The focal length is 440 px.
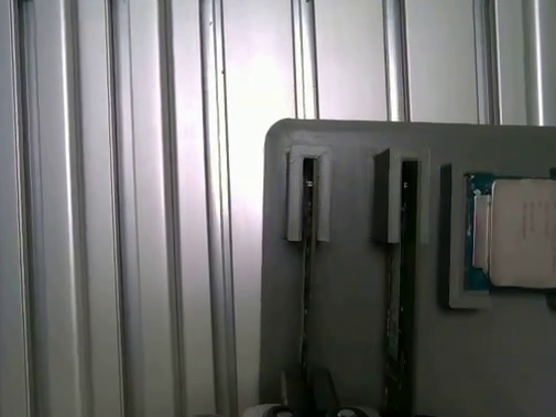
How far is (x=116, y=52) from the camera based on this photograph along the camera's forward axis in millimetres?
190

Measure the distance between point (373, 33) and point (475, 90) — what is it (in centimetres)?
5.1

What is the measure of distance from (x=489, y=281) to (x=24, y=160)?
0.199 meters

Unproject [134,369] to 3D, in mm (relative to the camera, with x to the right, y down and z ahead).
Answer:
(-62, 70, 185)

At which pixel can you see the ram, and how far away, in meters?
(306, 270), 0.173 meters

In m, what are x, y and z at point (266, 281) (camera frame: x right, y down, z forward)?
(-0.005, 0.030, 0.178)

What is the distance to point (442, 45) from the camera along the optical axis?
19.1 cm

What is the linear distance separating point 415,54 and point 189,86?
99mm

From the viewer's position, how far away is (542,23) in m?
0.192

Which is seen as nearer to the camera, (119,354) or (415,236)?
(415,236)

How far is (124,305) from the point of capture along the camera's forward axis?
186 millimetres

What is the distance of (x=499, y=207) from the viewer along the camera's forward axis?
16.7 cm

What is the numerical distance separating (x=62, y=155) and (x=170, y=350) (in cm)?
9.6

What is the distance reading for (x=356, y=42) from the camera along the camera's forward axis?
19.0 centimetres

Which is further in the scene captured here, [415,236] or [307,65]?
[307,65]

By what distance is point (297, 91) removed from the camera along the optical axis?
189 millimetres

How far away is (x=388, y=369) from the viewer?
0.571ft

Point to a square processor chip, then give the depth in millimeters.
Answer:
(537,232), 167 millimeters

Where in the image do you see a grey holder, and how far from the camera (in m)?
[352,313], 0.177 m
